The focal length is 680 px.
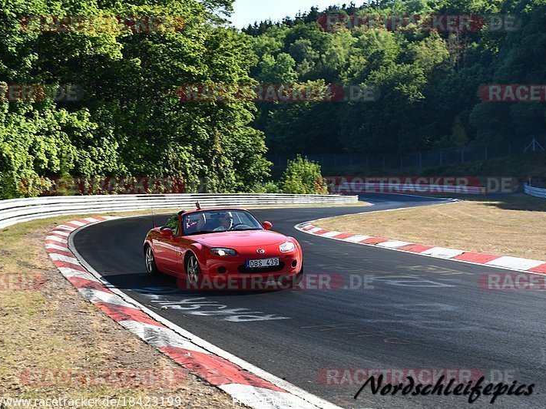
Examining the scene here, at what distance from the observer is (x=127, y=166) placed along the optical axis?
43.4 m

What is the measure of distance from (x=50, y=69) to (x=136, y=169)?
8314 mm

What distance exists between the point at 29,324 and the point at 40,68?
106 ft

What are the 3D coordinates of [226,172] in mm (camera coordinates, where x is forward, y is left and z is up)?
(51819, 3576, 2462)

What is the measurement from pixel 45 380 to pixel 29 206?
21.2m

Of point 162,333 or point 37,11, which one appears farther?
point 37,11

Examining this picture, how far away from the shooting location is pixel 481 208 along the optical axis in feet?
129

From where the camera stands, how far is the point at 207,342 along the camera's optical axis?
7126 millimetres

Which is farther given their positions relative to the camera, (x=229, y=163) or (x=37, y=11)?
(x=229, y=163)

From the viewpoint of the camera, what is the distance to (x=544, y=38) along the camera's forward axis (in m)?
79.6

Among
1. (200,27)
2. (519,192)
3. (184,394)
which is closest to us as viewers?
(184,394)

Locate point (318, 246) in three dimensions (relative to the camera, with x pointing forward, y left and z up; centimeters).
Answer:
(1731, -116, -108)

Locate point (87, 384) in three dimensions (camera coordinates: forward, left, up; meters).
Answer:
(5.33, 1.46, -1.41)

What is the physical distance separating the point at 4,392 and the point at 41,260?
29.8 feet

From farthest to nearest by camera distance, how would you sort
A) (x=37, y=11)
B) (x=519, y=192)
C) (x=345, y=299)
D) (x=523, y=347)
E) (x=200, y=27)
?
(x=519, y=192) > (x=200, y=27) > (x=37, y=11) > (x=345, y=299) > (x=523, y=347)

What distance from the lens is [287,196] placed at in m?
47.6

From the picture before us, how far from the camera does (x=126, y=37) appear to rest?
4442cm

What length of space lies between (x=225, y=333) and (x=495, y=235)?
14.9 m

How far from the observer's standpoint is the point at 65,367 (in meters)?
5.80

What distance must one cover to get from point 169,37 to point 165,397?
4165 cm

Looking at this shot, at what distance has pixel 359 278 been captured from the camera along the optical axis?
11.6 m

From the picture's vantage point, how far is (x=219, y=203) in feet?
134
